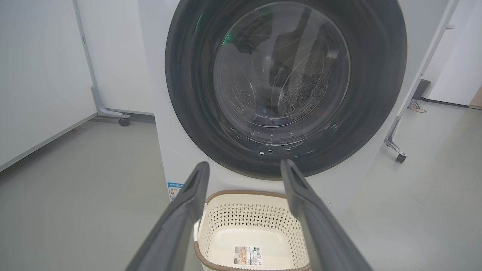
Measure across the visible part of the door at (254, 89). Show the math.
True span ≈ 46.4 cm
Edges: (168, 89), (399, 89)
Span in the image = 399 − 168 = 231 px
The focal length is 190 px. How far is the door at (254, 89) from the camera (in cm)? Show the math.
Depth = focal length × true span / span in the image = 190 × 46.4 / 231 = 38.2 cm
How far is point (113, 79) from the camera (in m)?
0.884
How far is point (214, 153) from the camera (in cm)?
45.5
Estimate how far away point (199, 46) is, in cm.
35.1
